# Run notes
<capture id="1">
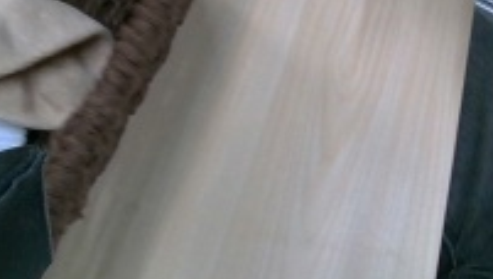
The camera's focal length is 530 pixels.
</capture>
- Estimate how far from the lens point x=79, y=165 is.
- It's 11.5 cm away.
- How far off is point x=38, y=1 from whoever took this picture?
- The camera is 21.0 cm from point x=38, y=1.
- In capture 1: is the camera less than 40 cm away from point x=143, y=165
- yes
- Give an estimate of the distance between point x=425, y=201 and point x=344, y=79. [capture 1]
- Around 7.7 cm.
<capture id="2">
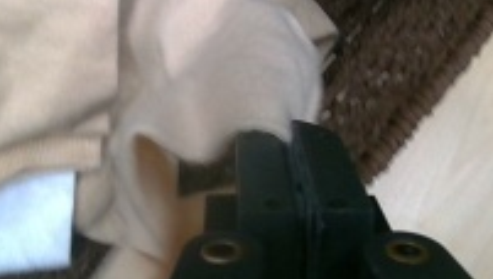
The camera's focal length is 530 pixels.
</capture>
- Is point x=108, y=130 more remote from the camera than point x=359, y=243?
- yes
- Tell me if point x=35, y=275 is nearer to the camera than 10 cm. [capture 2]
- no
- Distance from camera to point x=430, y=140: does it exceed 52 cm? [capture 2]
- no
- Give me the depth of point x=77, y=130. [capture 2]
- Depth: 22.7 cm.
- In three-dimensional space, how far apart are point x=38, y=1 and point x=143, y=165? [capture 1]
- 8.0 cm or so.
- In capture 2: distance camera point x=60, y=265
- It's roughly 23.3 cm from the lens.
